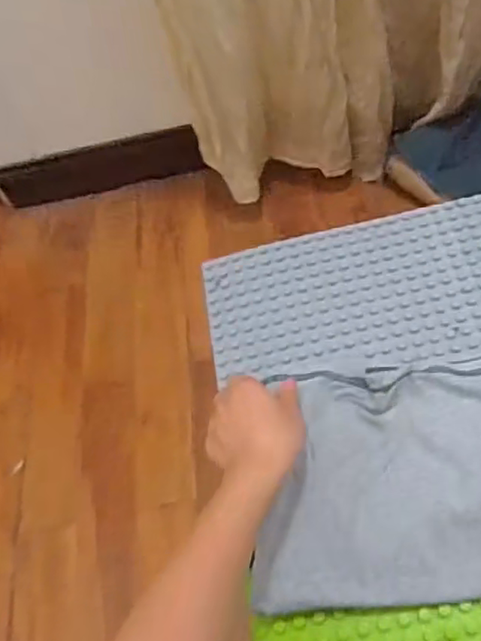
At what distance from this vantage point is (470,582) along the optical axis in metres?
0.426

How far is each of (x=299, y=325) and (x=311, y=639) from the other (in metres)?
0.292

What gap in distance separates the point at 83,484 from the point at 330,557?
52.6cm

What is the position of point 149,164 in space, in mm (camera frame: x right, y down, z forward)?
(-162, -285, 1201)

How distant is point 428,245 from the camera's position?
625 mm

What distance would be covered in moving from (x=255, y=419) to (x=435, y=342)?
8.15 inches

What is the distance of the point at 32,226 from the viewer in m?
1.232

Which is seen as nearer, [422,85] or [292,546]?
[292,546]

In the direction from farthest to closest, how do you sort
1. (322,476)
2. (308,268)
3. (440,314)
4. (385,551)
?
(308,268) → (440,314) → (322,476) → (385,551)

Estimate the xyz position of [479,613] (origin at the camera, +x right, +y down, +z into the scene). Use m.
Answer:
(0.182, 0.224, 0.418)

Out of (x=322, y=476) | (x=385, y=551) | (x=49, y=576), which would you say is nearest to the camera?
(x=385, y=551)

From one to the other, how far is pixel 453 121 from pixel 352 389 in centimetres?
71.5

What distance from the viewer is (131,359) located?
3.260ft

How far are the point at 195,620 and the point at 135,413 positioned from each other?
619 mm

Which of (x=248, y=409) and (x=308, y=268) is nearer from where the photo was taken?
(x=248, y=409)

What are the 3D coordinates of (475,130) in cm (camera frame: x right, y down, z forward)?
(40.7, -31.8, 102.4)

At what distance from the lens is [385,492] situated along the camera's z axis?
1.547ft

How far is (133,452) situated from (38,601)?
9.09 inches

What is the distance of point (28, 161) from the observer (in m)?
1.172

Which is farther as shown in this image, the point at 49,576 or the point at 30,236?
the point at 30,236

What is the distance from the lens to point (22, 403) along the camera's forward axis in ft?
3.231

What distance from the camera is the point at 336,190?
3.628ft

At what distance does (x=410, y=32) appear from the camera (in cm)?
100.1
